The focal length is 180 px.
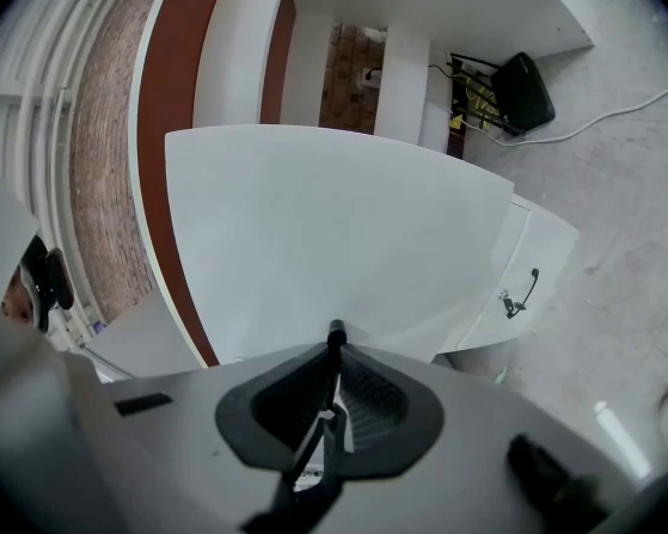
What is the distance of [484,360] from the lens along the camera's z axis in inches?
18.42

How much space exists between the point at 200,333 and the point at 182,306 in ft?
0.187

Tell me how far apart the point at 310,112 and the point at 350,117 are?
0.777ft

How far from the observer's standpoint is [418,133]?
0.465 m

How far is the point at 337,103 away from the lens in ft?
1.830

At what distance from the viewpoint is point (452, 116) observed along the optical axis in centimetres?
52.5

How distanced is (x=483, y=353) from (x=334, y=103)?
107.3 cm

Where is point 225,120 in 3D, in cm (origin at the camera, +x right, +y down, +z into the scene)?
(-10.9, -14.5, 13.1)

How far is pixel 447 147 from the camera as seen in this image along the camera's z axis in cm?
58.7

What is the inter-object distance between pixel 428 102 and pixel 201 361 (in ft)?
3.361

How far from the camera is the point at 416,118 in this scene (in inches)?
17.39

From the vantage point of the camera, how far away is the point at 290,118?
447 mm

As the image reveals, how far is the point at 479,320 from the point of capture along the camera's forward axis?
11.01 inches

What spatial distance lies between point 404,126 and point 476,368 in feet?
2.793

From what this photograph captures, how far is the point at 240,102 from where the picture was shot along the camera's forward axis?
0.125 m

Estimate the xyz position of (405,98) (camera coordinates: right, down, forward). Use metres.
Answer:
(0.228, -0.526, 0.411)

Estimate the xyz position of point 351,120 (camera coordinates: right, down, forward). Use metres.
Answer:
(0.073, -0.586, 0.591)
